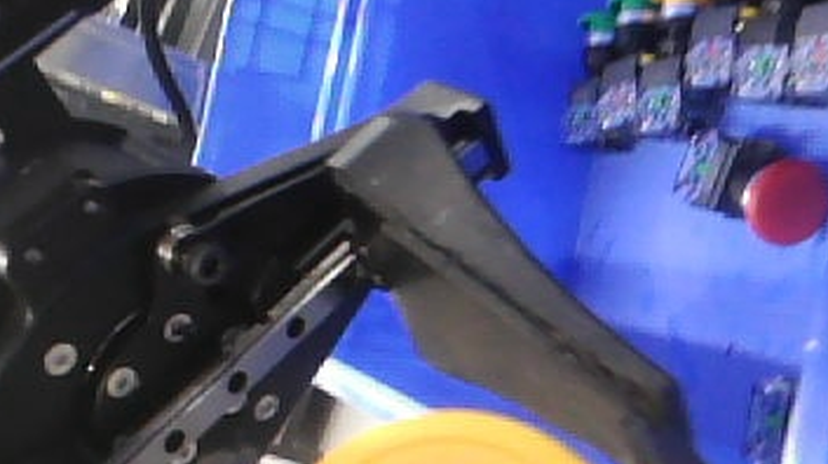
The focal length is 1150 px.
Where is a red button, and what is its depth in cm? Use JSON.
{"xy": [789, 195], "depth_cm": 49.1}
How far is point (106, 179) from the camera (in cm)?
21.2
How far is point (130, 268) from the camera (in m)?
0.209
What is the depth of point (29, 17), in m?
0.184
